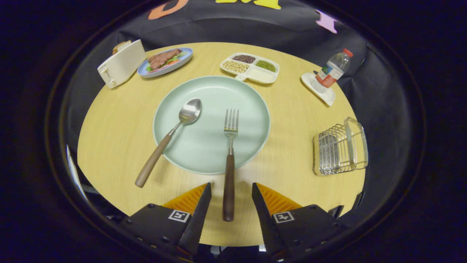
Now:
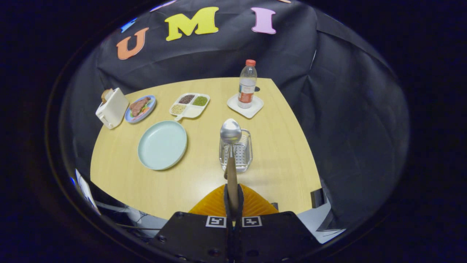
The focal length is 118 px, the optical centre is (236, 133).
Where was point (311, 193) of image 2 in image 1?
[357, 195]
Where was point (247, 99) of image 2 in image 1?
[329, 84]
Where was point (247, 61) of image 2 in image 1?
[344, 50]
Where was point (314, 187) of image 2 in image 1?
[360, 190]
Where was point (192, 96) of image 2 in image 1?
[253, 58]
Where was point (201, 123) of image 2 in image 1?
[274, 93]
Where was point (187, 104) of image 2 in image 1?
[250, 64]
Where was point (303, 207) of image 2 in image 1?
[349, 208]
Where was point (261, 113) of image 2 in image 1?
[333, 103]
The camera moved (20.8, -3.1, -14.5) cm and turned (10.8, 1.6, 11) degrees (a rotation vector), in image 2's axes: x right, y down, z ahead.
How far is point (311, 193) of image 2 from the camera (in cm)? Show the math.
Same point in image 1: (357, 195)
Lens distortion: too large to triangulate
Estimated depth ≈ 25.9 cm
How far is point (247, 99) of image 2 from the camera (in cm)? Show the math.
Same point in image 1: (329, 84)
Lens distortion: too large to triangulate
Estimated depth ≈ 43.2 cm
